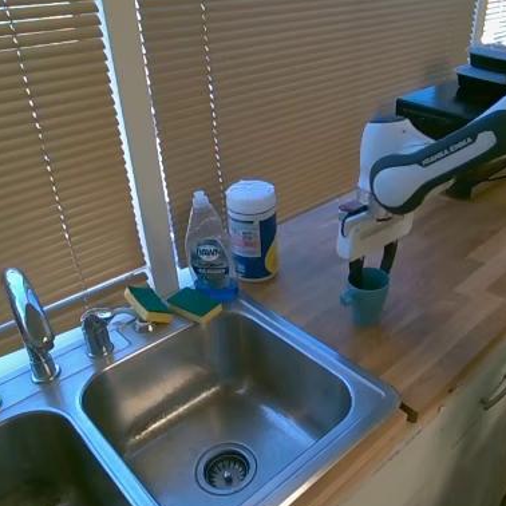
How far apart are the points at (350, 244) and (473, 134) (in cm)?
31.2
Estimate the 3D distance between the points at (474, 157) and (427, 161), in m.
0.07
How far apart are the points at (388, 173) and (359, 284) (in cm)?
29.4
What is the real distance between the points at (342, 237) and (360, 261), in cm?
7.6
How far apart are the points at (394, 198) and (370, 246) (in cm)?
19.6
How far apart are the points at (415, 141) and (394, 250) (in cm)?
26.8
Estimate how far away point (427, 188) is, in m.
0.83
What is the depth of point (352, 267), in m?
1.06
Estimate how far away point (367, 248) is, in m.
1.03
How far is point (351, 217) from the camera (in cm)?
98.5
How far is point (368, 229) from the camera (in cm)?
101.5
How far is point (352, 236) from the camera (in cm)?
98.3
